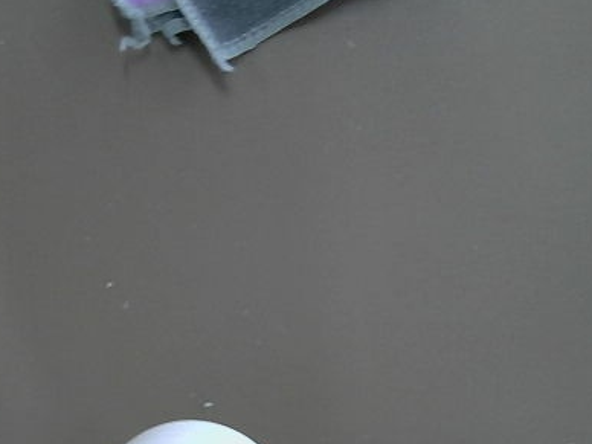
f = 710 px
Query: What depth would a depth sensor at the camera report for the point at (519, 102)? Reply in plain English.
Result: The scene depth at the point at (519, 102) is 26.9 cm.
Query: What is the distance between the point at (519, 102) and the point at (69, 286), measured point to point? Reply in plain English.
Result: Taking depth into account, the point at (519, 102) and the point at (69, 286) are 18.8 cm apart.
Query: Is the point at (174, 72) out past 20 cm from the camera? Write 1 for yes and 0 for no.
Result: 1
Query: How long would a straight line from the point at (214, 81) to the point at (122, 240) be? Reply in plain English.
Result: From the point at (214, 81) to the point at (122, 240) it is 7.3 cm.
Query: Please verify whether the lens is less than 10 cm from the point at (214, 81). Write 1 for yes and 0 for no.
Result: 0
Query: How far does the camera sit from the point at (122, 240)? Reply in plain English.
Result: The camera is separated from the point at (122, 240) by 28.0 cm.
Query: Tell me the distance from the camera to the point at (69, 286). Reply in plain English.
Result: The camera sees the point at (69, 286) at a depth of 28.1 cm.
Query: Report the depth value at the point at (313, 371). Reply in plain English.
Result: The scene depth at the point at (313, 371) is 27.0 cm.
